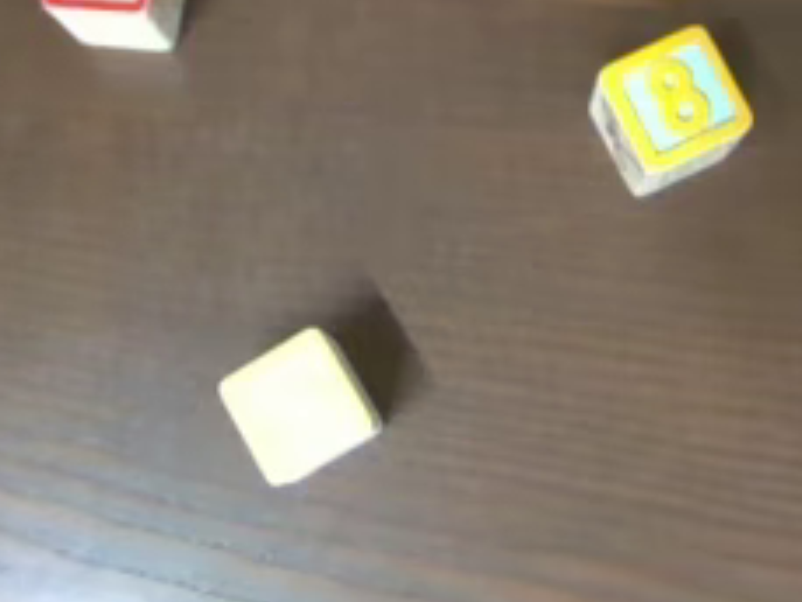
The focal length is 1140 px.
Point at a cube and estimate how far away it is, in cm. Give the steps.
Pixel: (299, 404)
Edge pixels: (242, 440), (354, 374)
Size in pixels = √((354 - 242)² + (440 - 374)²) = 130 px
True size ≈ 3.2 cm
Depth = focal length · true size / size in pixels = 1140 · 3.2 / 130 = 28.1 cm
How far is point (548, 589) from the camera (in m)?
0.298
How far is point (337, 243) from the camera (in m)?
0.319
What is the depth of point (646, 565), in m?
0.296
